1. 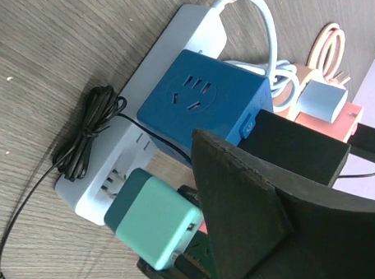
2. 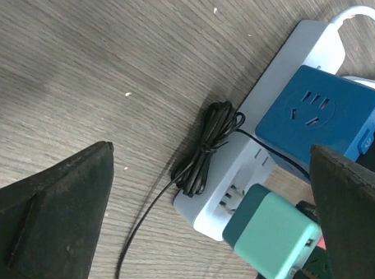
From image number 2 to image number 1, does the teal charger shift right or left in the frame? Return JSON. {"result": "left"}
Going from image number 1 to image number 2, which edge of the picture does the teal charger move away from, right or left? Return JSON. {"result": "left"}
